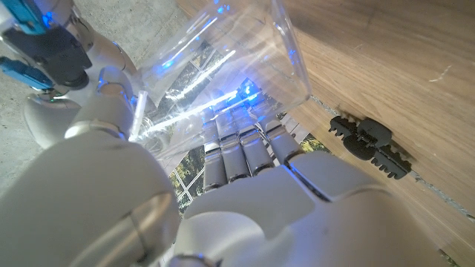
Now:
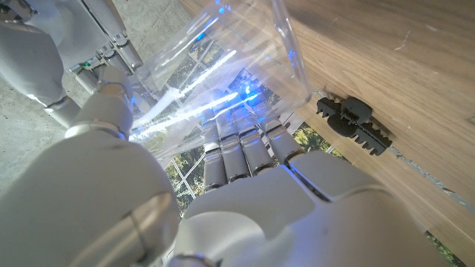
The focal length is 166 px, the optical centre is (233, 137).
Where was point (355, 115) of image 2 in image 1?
[373, 137]
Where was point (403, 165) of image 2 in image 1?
[421, 187]
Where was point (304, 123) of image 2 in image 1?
[310, 135]
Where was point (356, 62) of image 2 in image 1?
[379, 87]
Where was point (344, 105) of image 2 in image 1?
[361, 127]
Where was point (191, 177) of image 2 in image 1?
[193, 188]
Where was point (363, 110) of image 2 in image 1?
[382, 133]
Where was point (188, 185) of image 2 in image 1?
[190, 196]
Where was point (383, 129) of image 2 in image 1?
[402, 152]
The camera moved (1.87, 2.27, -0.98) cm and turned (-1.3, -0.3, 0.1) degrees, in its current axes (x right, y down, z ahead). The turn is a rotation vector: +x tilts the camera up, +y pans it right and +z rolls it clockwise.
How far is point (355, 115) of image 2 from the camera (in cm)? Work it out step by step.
In image 1: (373, 137)
Lens distortion: small
Corrected for the turn = (373, 137) rotated by (1.3, 0.3, -0.1) degrees = (375, 133)
Shift in x = 375 - 355 = 20 px
Pixels from centre = 375 - 233 = 142 px
Depth = (focal length * move right - pixels from centre * move ahead) / shift = (166 * 1.87 - 142 * (-0.98)) / 20 = (310.42 - (-139.16)) / 20 = 449.58 / 20 = 22.5 cm
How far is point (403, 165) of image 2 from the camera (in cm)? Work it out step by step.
In image 1: (421, 187)
Lens distortion: small
Corrected for the turn = (421, 187) rotated by (1.3, 0.3, -0.1) degrees = (422, 183)
Shift in x = 422 - 403 = 19 px
Pixels from centre = 422 - 233 = 189 px
Depth = (focal length * move right - pixels from centre * move ahead) / shift = (166 * 1.87 - 189 * (-0.98)) / 19 = (310.42 - (-185.22)) / 19 = 495.64 / 19 = 26.1 cm
